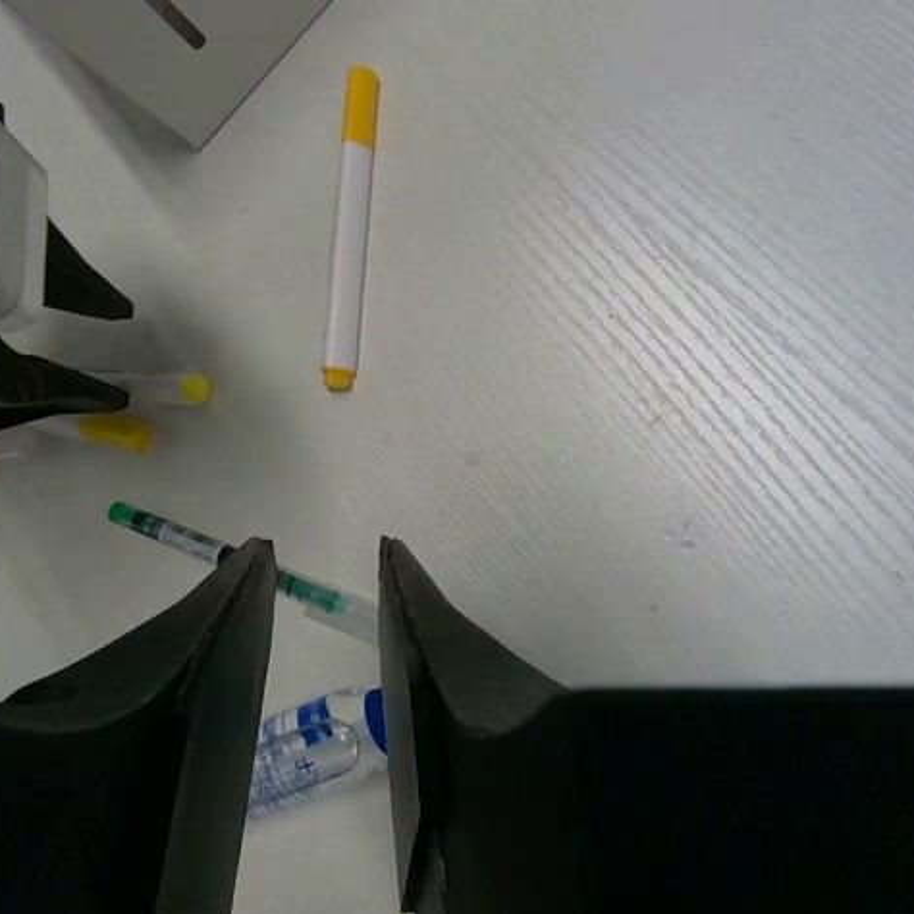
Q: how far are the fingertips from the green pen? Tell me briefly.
It measures 135mm.

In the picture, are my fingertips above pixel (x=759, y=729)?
Yes.

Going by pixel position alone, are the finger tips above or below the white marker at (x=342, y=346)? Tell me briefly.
In the shot, the finger tips are below the white marker at (x=342, y=346).

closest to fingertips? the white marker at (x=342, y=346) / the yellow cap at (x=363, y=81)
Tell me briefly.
Looks like the white marker.

